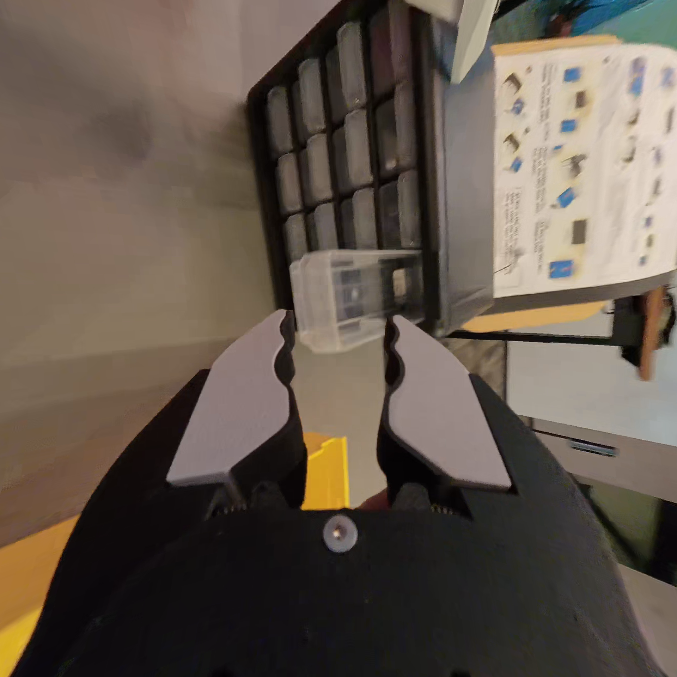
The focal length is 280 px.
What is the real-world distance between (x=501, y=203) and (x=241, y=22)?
0.364 meters

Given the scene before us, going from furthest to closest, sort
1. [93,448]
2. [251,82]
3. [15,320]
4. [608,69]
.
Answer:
[608,69]
[251,82]
[93,448]
[15,320]

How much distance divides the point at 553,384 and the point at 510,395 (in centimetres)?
59.8

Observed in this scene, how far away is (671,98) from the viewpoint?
37.5 centimetres

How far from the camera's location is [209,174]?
0.960ft

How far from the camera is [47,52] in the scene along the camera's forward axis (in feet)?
0.668

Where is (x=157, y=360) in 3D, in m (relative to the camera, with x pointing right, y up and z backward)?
(-0.170, -0.021, -0.267)

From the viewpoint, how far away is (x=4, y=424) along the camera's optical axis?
0.649 feet

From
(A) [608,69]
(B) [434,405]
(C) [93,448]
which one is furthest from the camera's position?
(A) [608,69]

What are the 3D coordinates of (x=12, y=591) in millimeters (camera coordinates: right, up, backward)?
(-183, -142, -160)

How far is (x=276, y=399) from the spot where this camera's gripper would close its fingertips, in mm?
71

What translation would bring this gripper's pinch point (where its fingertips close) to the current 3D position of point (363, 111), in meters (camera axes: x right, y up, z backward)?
(0.021, 0.178, -0.092)

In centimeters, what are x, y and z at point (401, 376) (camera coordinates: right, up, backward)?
(2.0, -1.2, -9.0)

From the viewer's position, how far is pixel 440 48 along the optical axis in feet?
0.627

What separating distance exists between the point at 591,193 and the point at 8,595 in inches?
25.55

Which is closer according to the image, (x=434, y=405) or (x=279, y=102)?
(x=434, y=405)

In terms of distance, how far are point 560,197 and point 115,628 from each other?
0.514 meters

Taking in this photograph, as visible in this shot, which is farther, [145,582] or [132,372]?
[132,372]

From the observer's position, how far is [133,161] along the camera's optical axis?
9.63 inches

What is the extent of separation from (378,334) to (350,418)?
32.4 cm

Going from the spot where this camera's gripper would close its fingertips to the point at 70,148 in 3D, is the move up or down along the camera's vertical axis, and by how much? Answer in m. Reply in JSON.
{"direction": "up", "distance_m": 0.134}

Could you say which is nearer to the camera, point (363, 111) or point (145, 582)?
point (145, 582)

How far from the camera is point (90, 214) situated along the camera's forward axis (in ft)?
0.740

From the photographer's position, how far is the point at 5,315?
196mm

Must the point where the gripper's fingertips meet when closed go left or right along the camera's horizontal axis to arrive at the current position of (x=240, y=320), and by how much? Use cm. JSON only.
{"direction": "left", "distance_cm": 11.3}

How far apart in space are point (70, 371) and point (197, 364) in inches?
3.80

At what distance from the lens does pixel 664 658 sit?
12.364 feet
